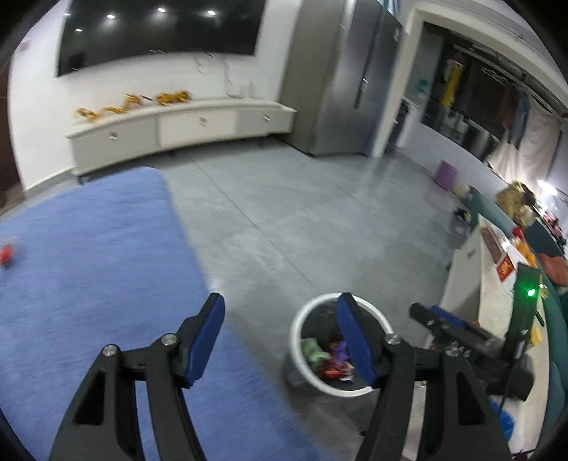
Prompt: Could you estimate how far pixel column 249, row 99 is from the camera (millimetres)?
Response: It's roughly 1619 millimetres from the lens.

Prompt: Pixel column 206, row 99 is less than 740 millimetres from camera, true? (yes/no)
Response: No.

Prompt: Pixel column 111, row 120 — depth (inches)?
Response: About 34.2 inches from the camera.

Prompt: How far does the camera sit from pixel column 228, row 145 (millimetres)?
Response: I'd say 1694 millimetres.

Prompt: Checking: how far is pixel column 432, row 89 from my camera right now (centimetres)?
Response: That's 220.8 centimetres.

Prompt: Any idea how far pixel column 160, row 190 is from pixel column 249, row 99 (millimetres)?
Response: About 1733 millimetres.

